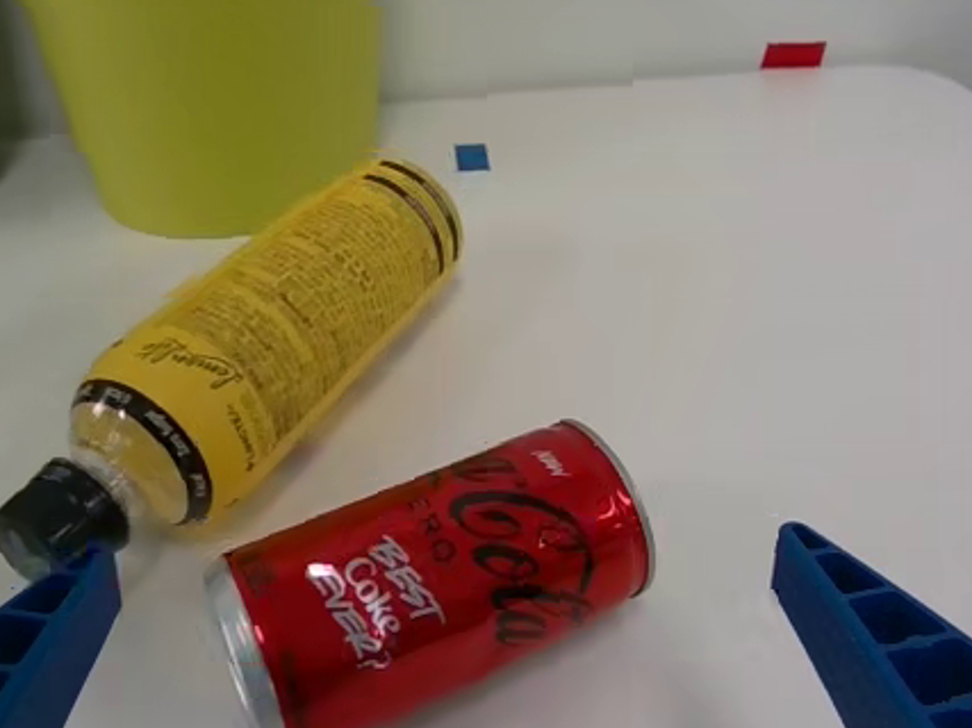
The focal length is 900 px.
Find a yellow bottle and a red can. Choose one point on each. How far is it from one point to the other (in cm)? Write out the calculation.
Yellow bottle: pixel (190, 412), depth ≈ 25.4 cm
Red can: pixel (335, 629), depth ≈ 19.7 cm
Gap in the image plane ≈ 6.3 cm
Depth gap = 25.4 − 19.7 = 5.7 cm
Distance = √(gap in the image plane² + depth gap²) = √(6.3² + 5.7²) = 8.5 cm
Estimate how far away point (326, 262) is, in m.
0.309
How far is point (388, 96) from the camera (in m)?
0.602
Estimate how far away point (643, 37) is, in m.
0.595
